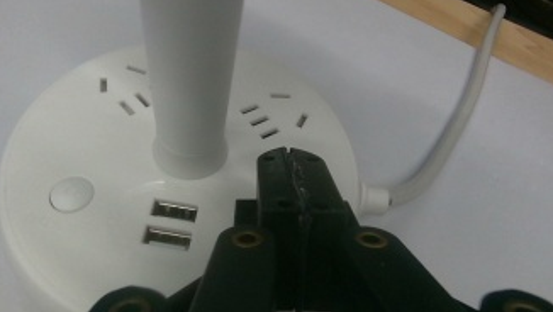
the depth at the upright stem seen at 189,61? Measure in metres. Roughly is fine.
~0.08 m.
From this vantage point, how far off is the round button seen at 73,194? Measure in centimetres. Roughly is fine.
~10 cm.
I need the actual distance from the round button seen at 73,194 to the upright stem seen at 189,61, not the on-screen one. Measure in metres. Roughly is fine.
~0.06 m.
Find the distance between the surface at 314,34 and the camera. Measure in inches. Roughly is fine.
~9 in.
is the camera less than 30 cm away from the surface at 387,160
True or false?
True.
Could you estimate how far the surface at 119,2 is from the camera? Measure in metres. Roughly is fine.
~0.20 m.
